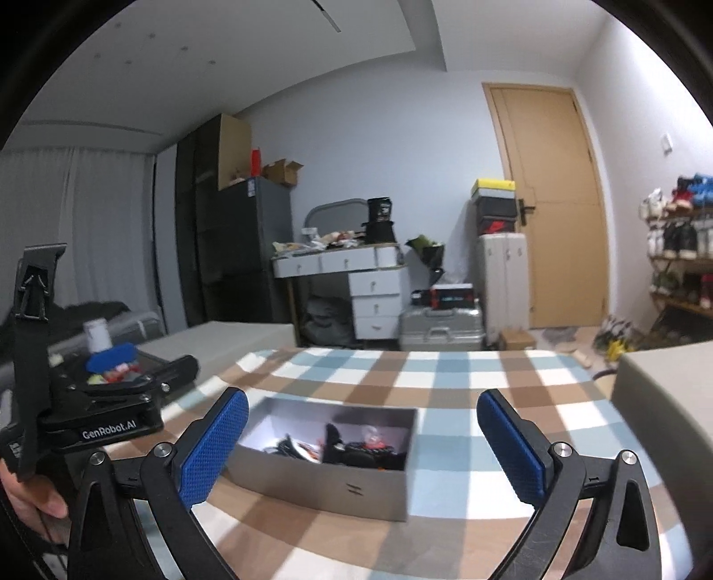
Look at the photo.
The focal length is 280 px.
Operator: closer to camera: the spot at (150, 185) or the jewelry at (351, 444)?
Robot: The jewelry at (351, 444) is closer.
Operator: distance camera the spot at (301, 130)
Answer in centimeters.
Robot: Somewhere near 217.9 cm.
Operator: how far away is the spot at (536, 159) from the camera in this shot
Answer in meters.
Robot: Depth: 1.619 m.
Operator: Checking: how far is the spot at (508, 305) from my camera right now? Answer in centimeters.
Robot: Maybe 149.0 cm.
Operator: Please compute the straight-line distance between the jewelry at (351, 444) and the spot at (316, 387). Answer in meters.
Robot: They're about 0.212 m apart.
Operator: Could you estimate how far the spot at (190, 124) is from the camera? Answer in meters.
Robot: It's about 2.000 m away.
